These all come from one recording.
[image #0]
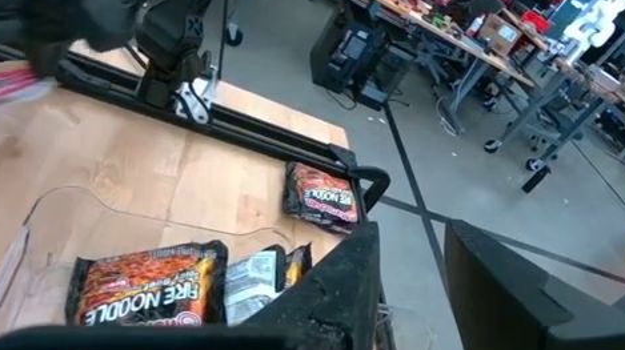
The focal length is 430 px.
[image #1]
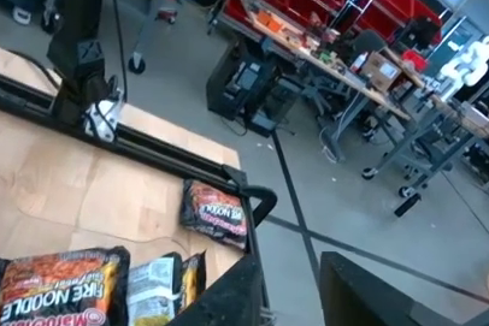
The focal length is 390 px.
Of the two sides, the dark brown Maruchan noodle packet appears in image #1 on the left.
